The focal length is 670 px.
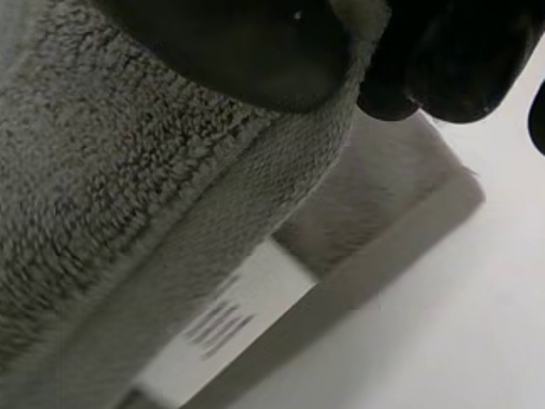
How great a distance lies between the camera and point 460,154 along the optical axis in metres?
0.34

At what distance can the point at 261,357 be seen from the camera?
9.09 inches

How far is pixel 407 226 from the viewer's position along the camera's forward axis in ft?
0.97

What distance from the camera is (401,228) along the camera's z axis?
0.29m

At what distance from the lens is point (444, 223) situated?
30.7cm
